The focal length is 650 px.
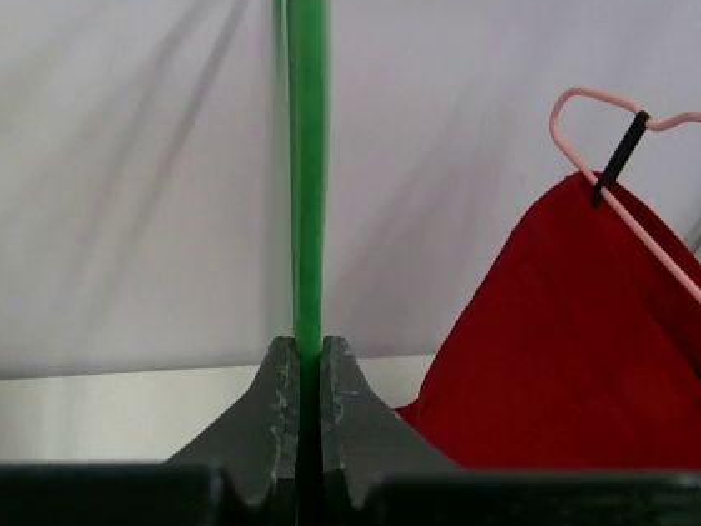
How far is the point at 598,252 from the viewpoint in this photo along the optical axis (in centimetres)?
34.9

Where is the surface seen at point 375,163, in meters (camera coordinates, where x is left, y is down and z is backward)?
(-0.019, -0.077, -0.503)

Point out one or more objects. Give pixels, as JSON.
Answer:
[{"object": "green hanger", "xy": [308, 353]}]

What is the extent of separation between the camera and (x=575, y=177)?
367 mm

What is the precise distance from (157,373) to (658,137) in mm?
490

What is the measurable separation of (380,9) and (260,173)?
0.144 metres

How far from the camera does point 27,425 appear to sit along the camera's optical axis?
0.537m

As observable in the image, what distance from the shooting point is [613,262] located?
13.54 inches

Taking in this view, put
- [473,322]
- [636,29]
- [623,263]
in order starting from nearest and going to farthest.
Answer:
[623,263] → [473,322] → [636,29]

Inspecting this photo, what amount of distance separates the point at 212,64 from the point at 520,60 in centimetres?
21.7

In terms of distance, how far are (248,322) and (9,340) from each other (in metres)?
0.208

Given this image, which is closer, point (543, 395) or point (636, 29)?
point (543, 395)

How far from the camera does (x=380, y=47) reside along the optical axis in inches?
17.06

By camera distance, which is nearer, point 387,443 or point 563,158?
point 387,443

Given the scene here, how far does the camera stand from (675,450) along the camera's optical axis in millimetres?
322

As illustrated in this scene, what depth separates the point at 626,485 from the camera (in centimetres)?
3.5

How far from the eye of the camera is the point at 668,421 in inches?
12.97

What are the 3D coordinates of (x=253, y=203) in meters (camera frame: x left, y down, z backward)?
(0.075, -0.046, -0.502)
